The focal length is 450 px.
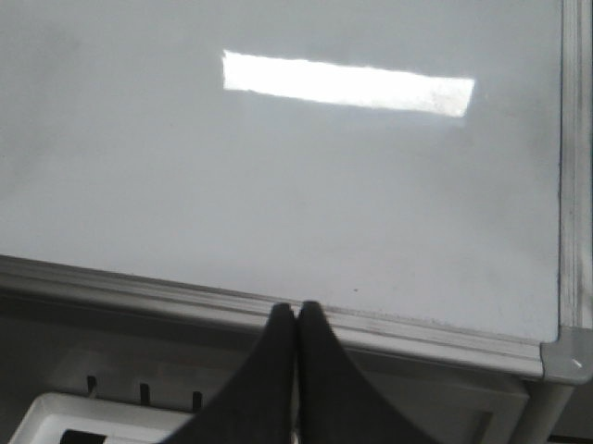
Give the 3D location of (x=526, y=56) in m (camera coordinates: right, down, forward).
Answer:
(0.145, -0.100, 0.294)

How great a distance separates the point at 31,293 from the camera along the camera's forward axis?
25.1cm

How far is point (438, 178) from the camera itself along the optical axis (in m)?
0.275

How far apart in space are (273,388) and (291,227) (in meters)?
0.191

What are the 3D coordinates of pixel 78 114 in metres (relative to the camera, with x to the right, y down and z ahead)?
(-0.134, -0.059, 0.276)

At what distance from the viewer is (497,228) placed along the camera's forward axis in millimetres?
270

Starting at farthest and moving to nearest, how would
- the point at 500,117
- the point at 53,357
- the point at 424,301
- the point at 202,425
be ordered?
the point at 53,357, the point at 500,117, the point at 424,301, the point at 202,425

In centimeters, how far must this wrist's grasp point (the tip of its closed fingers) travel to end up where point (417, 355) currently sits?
15.1

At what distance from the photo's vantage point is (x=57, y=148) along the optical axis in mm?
272

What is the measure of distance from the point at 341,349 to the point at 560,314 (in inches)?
8.74

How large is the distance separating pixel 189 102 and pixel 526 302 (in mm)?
231

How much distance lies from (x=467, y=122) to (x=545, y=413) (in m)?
0.186

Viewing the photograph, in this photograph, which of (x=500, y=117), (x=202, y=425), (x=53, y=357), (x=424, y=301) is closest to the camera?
(x=202, y=425)

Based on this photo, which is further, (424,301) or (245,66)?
(245,66)

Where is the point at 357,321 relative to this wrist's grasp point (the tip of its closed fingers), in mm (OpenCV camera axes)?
(31, 29, 137)

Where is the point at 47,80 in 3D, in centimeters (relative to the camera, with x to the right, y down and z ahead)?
(-15.5, -8.1, 28.0)

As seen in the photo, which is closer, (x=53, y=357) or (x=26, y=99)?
(x=26, y=99)

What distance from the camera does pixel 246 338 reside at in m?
0.256

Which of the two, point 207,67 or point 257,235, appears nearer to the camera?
point 257,235

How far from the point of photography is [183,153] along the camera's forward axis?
27.3 centimetres

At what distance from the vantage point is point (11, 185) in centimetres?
26.7

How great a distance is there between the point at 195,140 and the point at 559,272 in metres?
0.228

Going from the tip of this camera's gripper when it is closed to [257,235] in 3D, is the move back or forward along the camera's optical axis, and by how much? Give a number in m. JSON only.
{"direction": "forward", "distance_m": 0.147}

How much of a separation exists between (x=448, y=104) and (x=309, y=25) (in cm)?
10.2

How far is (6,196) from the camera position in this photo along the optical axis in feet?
0.870

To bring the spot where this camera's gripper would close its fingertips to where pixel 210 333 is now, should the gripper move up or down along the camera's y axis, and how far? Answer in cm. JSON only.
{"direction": "down", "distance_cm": 3.7}

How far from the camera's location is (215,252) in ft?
0.857
